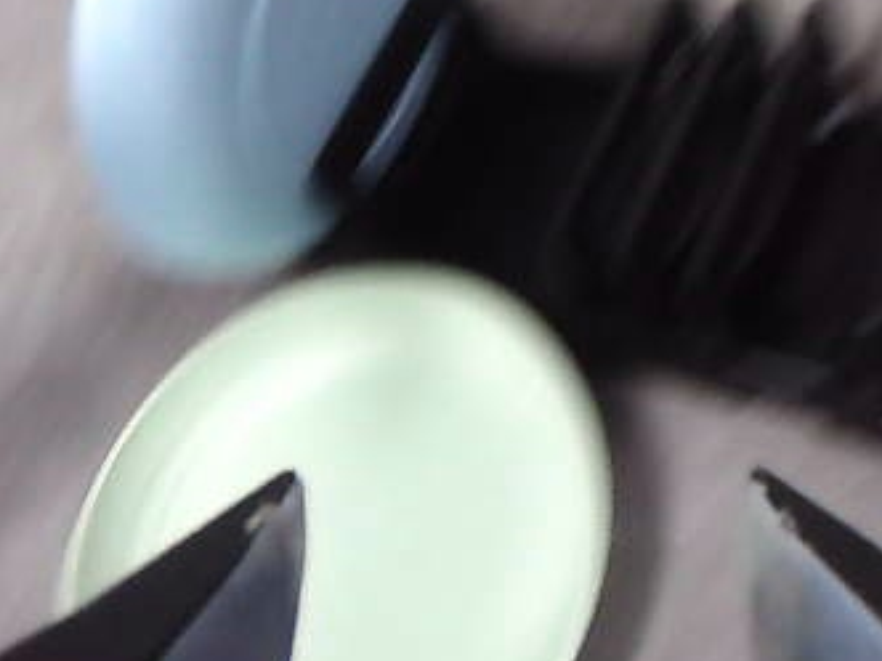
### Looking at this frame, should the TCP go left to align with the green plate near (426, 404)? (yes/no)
yes

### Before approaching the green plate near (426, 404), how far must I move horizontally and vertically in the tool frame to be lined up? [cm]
Move 3.6 centimetres to the left and 12.9 centimetres down.

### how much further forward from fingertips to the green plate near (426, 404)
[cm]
About 27.9 centimetres along the axis.

